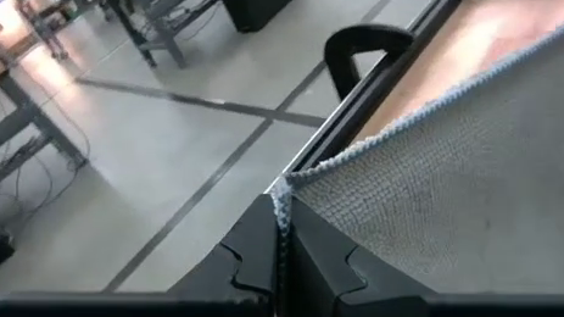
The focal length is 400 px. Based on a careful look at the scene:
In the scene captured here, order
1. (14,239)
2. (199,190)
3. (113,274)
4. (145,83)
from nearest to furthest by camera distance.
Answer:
1. (113,274)
2. (199,190)
3. (14,239)
4. (145,83)

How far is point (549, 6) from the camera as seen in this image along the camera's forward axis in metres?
0.38

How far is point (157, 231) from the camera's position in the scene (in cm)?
177.3

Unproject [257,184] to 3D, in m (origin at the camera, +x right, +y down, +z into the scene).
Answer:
(-0.110, 0.113, 1.730)

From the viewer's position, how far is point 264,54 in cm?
271.7

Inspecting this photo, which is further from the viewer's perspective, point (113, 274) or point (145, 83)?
point (145, 83)

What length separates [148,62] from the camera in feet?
12.02

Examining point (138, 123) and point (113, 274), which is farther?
point (138, 123)

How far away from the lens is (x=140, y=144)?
8.200 ft

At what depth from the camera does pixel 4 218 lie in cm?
252.2

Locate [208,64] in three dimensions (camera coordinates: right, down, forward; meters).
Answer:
(-0.575, -0.739, 3.030)

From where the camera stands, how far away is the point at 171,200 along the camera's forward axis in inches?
75.18

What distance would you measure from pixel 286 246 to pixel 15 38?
17.909ft

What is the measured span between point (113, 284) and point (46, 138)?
1.46m

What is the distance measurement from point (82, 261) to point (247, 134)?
1.02 metres

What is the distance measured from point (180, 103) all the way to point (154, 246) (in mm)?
1289

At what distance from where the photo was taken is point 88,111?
3395 mm

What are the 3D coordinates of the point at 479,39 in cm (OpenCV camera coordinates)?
(18.6, -11.3, 38.8)

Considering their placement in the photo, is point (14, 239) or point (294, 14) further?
point (294, 14)

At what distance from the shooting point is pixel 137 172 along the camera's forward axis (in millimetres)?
2263

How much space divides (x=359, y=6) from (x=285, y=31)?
1.790 feet

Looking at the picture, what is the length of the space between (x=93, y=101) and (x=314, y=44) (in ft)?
7.36

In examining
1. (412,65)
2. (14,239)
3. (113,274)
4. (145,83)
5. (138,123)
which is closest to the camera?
(412,65)
